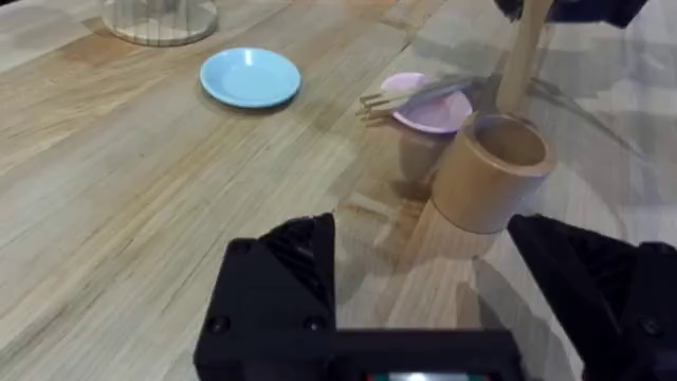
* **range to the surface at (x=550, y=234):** 0.178 m
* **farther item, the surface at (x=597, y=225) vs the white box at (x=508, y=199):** Not found
